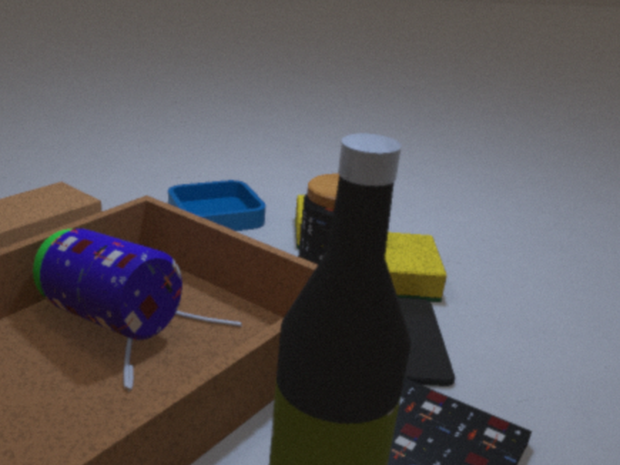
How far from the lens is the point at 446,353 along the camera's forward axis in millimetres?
712

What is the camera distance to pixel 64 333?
68.7 cm

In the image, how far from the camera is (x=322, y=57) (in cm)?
198.9

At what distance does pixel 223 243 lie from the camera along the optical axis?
77.1cm

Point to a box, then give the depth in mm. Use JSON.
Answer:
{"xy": [23, 216], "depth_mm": 825}

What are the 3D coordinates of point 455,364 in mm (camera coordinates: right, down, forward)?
(146, 134, 709)

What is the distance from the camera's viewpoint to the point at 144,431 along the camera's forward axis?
1.577 feet

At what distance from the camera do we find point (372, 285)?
37.3 centimetres

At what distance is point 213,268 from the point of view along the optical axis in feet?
2.605

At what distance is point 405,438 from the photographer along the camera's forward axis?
22.78 inches

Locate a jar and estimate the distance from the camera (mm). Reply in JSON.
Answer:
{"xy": [109, 281], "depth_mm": 622}

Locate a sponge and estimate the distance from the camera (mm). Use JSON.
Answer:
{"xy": [415, 267], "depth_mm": 811}

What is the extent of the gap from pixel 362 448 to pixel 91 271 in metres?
0.347

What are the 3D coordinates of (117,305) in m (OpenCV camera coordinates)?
(-0.175, 0.067, 0.618)

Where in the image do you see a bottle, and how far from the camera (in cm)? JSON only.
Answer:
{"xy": [338, 388], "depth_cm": 37.7}
